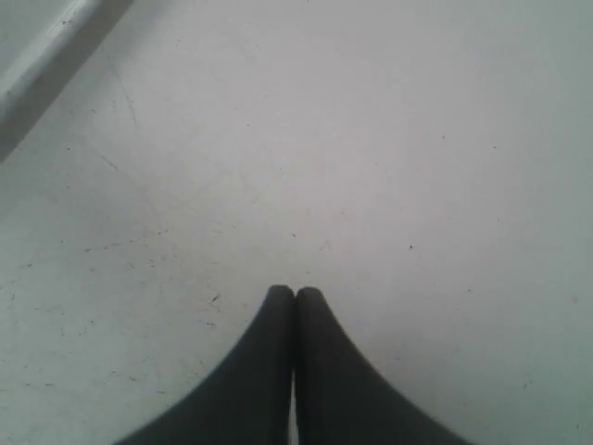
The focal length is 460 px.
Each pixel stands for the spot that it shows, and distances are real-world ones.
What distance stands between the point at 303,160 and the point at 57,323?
5.18 inches

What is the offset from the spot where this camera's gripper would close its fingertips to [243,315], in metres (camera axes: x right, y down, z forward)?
(-0.022, 0.018, 0.082)

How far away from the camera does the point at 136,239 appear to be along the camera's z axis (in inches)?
8.09

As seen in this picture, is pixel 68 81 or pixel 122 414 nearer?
pixel 122 414

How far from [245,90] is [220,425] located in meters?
0.20

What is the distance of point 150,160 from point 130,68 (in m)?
0.05

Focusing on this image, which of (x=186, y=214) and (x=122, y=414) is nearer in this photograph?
(x=122, y=414)

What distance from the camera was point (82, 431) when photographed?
0.18 meters

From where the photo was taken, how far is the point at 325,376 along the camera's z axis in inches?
3.04

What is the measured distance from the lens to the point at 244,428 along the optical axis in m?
0.06

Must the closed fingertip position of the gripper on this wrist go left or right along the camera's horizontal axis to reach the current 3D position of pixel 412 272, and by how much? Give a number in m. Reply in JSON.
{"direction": "right", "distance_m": 0.058}

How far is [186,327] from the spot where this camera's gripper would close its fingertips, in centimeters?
9.2

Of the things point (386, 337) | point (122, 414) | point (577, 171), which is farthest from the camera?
point (577, 171)

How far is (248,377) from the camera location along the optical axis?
0.08 metres

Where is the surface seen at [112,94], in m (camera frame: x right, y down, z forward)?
(-0.091, -0.054, 0.228)

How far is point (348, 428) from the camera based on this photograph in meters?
0.06

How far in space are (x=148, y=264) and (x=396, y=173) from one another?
0.431 ft

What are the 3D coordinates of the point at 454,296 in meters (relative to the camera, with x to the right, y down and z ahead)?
(0.077, 0.046, 0.223)

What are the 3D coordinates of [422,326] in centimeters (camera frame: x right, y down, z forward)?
(5.9, 5.8, 21.5)

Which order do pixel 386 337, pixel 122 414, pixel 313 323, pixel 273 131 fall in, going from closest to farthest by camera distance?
pixel 313 323 < pixel 122 414 < pixel 386 337 < pixel 273 131

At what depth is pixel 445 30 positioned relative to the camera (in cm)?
28.3

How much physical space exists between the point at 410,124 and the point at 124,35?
0.16 m

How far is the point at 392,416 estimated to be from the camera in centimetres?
6.6

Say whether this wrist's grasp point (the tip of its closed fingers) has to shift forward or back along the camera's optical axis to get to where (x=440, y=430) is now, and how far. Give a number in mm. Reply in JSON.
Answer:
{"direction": "back", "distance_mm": 56}

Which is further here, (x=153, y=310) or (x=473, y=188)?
(x=473, y=188)

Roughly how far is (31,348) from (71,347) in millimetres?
15

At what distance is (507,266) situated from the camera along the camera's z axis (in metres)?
0.23
